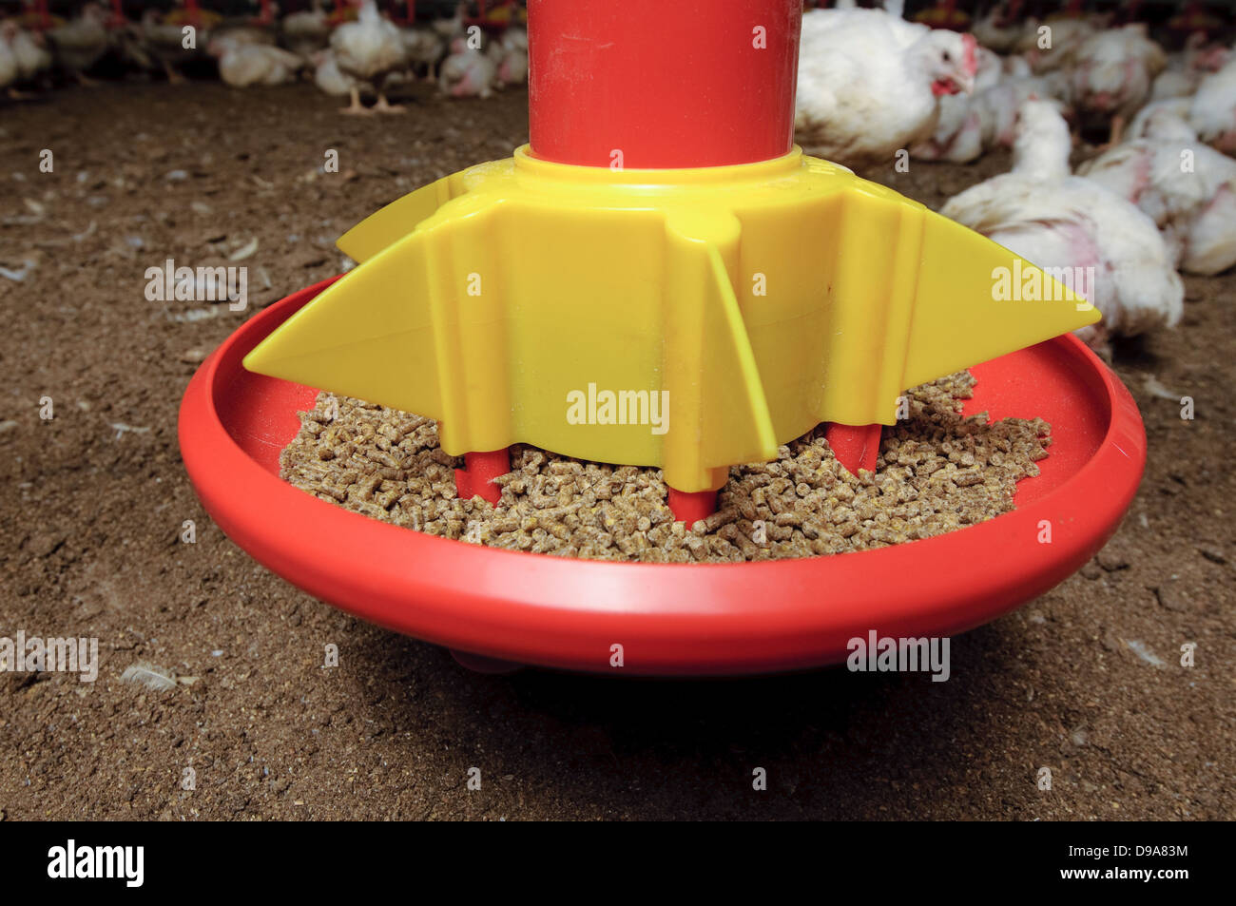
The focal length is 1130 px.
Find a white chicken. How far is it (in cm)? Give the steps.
Position in the image: (1074, 231)
Endpoints: (1013, 169), (1170, 325)
Apparent size = √((1170 − 1013)² + (325 − 169)²) = 221 px
Actual size ≈ 18.6 cm
Distance = focal length × actual size ÷ apparent size = 1130 × 18.6 ÷ 221 = 95.1 cm
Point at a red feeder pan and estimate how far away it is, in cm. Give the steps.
Position in the image: (668, 593)
Endpoints: (231, 534), (1113, 527)
Apparent size = √((1113 − 231)² + (534 − 527)²) = 882 px
Actual size ≈ 29.7 cm
Distance = focal length × actual size ÷ apparent size = 1130 × 29.7 ÷ 882 = 38.1 cm
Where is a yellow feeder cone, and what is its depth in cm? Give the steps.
Position in the image: (659, 309)
Endpoints: (251, 353), (1091, 309)
Apparent size = √((1091 − 251)² + (353 − 309)²) = 841 px
Actual size ≈ 32.6 cm
Distance = focal length × actual size ÷ apparent size = 1130 × 32.6 ÷ 841 = 43.8 cm
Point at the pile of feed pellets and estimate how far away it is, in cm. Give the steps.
Position in the image: (639, 513)
Endpoints: (293, 482), (1034, 470)
Apparent size = √((1034 − 293)² + (482 − 470)²) = 741 px
Actual size ≈ 31.3 cm
Distance = focal length × actual size ÷ apparent size = 1130 × 31.3 ÷ 741 = 47.7 cm
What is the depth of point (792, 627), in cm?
36.0
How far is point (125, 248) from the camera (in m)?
1.14
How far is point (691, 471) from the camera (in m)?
0.42
